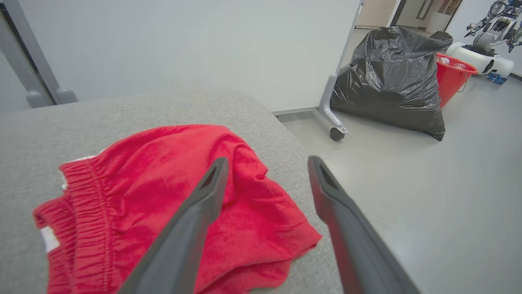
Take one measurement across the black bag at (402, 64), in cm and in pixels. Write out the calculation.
Actual size ≈ 44.3 cm
Edge pixels: (385, 122), (412, 31)
Size in pixels = sqrt((412 - 385)^2 + (122 - 31)^2) = 95 px
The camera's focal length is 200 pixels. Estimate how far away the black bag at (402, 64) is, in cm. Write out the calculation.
Distance = focal length * actual size / size in pixels = 200 * 44.3 / 95 = 93.3 cm
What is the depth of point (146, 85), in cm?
63.7
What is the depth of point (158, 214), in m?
0.13
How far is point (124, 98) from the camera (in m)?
0.31
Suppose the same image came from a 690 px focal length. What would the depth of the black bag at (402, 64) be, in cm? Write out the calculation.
Distance = focal length * actual size / size in pixels = 690 * 44.3 / 95 = 321.8 cm
